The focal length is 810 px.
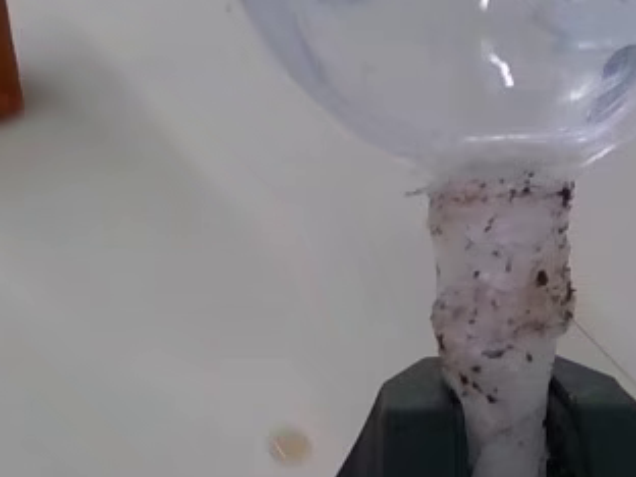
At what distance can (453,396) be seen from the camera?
79 mm

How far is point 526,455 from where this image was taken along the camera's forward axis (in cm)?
7.7

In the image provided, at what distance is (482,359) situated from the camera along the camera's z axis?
0.254 feet

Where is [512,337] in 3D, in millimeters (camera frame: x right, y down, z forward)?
(19, 10, 77)

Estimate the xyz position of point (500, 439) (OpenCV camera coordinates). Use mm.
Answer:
(18, 20, 77)

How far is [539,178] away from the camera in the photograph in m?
0.08

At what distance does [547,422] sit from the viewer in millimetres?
78

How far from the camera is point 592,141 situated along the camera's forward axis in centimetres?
8.9

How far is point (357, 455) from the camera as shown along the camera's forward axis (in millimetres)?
74

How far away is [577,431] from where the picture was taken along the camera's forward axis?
0.236ft

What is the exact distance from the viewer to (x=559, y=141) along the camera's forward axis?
0.278 ft
